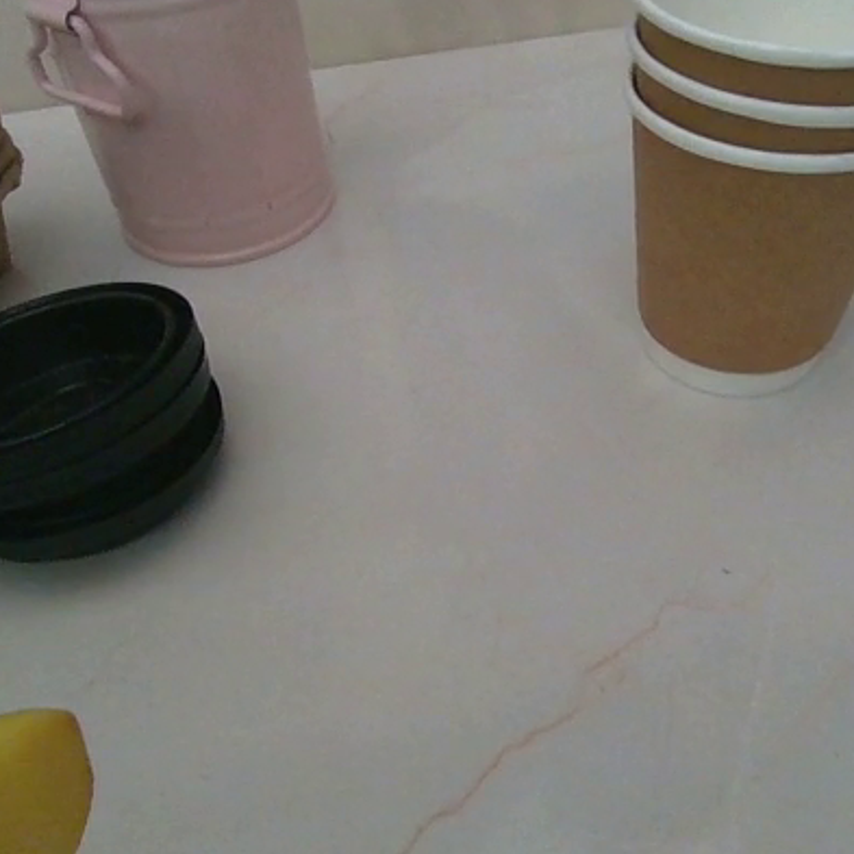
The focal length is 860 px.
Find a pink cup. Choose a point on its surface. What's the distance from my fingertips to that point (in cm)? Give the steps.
Where the fingertips would meet: pixel (510, 759), depth: about 9.4 cm
Pink cup: pixel (177, 42), depth: about 27.9 cm
Forward = object depth - fingertip depth = 27.9 - 9.4 = 18.5 cm
Right of the fingertips: about -10.7 cm
Down from the fingertips: about -16.9 cm
Straight-line distance = sqrt(forward^2 + right^2 + down^2) = sqrt(18.5^2 + (-10.7)^2 + (-16.9)^2) = 27.2 cm
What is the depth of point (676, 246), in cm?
24.7
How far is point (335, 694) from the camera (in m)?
0.215
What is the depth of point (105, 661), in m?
0.224
